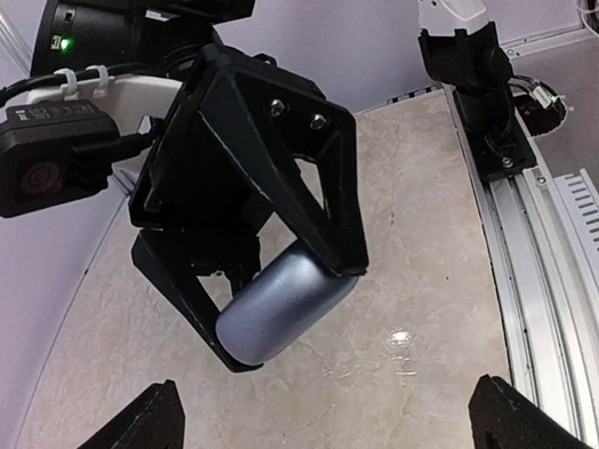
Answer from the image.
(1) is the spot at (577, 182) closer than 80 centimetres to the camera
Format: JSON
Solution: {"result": true}
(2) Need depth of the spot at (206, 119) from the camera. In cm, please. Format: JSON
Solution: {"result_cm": 13.8}
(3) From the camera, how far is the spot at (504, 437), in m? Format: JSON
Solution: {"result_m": 0.077}
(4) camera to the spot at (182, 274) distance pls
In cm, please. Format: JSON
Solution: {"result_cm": 17.2}
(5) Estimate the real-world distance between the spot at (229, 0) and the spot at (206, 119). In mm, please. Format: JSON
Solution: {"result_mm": 100}
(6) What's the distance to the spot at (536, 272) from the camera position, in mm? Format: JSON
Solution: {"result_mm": 318}
